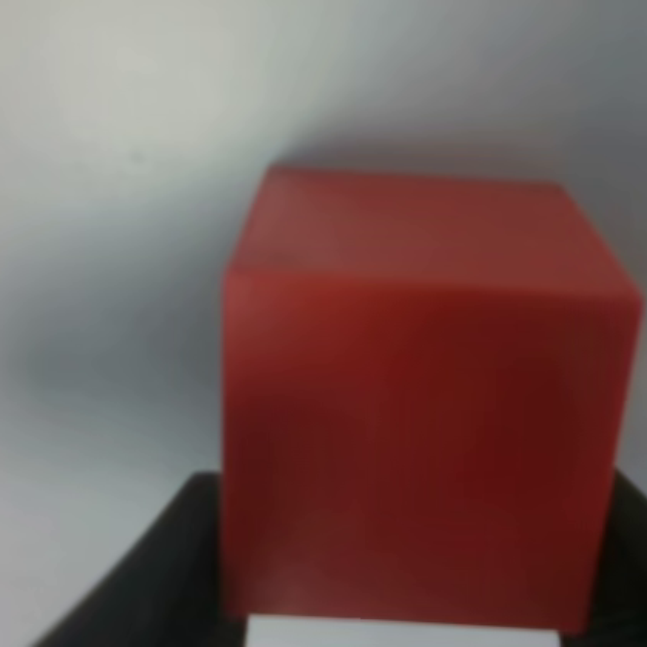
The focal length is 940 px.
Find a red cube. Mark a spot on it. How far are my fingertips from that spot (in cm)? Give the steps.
Where the fingertips would meet: pixel (378, 512), depth ~ 12.0 cm
Red cube: pixel (427, 384), depth ~ 9.3 cm
Ahead = object depth - fingertip depth = 9.3 - 12.0 = -2.7 cm
Right of the fingertips ~ 0.4 cm
Down from the fingertips ~ -1.9 cm
Distance = sqrt(ahead**2 + right**2 + down**2) = sqrt((-2.7)**2 + 0.4**2 + (-1.9)**2) = 3.3 cm
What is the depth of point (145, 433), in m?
0.135
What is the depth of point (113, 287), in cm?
12.8
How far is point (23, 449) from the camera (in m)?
0.136
